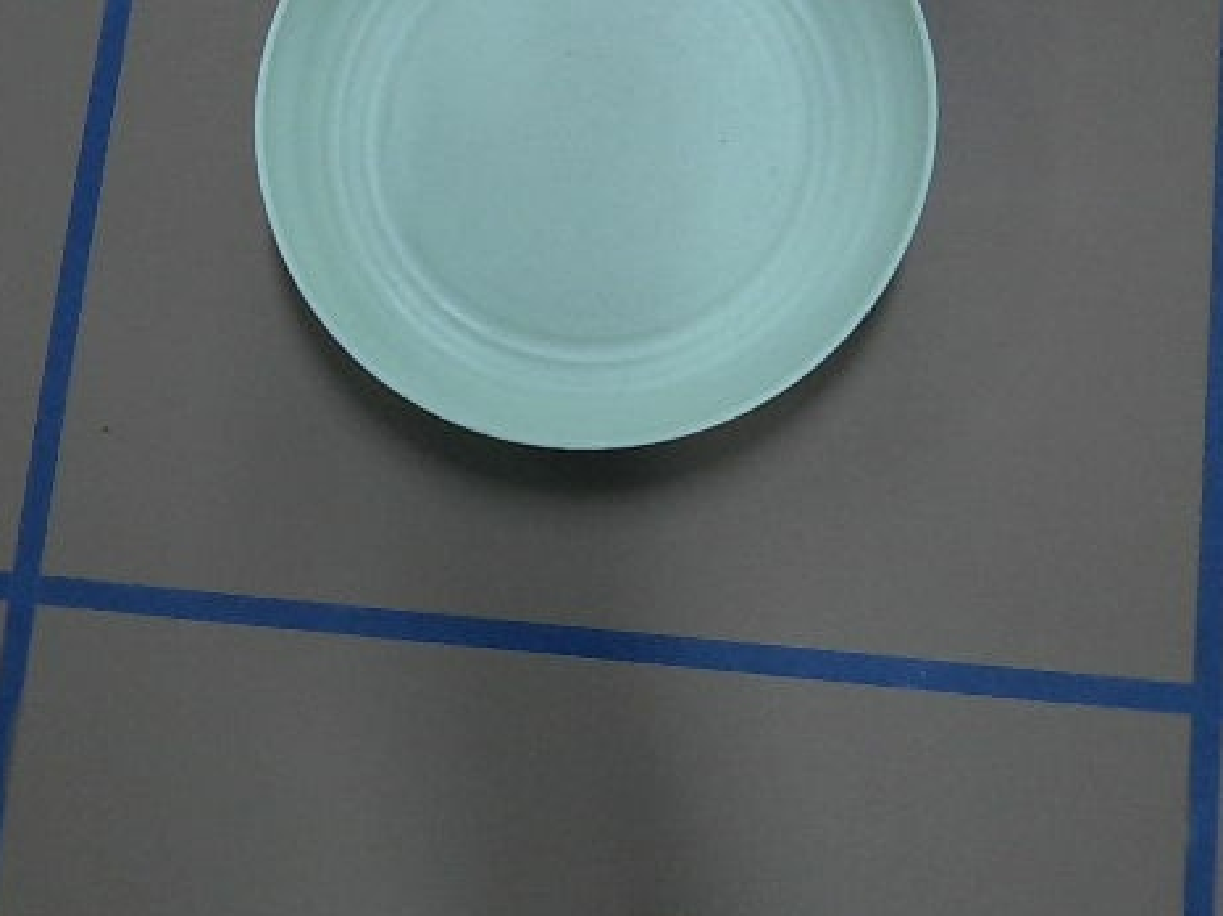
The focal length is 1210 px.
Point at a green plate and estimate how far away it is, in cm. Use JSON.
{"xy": [595, 114], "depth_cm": 43.7}
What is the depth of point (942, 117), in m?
0.435
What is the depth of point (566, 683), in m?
0.422
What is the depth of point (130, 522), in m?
0.434
